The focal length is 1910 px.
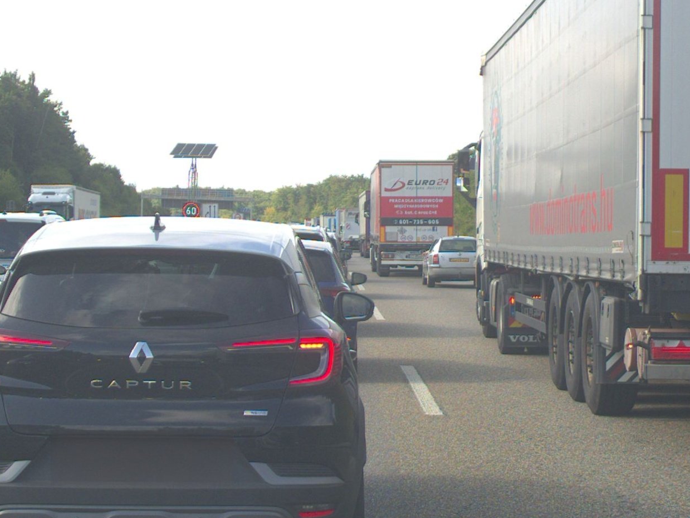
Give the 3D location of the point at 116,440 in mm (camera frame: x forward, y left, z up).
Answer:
(7288, 875, -687)

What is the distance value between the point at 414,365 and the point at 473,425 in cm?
661

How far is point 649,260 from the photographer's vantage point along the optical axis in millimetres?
12881

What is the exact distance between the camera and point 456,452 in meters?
13.1

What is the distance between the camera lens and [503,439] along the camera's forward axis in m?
14.0

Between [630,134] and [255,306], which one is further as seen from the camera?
[630,134]

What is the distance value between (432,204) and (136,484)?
57.3 meters

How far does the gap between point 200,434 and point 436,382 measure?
40.1ft

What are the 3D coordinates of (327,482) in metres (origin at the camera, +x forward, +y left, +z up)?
(7.34, 0.07, -0.85)

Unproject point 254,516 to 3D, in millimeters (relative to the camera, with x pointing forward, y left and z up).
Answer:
(7268, 347, -973)

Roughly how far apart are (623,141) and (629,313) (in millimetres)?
1960

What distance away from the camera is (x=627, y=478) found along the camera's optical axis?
12068mm

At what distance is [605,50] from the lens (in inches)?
594

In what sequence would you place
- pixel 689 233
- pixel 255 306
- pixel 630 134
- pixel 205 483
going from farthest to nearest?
pixel 630 134, pixel 689 233, pixel 255 306, pixel 205 483

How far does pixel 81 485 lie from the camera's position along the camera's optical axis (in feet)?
23.7

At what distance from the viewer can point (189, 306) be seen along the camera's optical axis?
24.8ft

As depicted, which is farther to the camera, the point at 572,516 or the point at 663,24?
the point at 663,24

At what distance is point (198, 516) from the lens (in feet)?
23.7

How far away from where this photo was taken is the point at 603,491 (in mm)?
11666

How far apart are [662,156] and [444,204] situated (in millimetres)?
51800

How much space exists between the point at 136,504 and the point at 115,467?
0.16 m

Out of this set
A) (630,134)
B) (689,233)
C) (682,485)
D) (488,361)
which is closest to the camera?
(682,485)

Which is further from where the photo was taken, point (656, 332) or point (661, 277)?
point (656, 332)
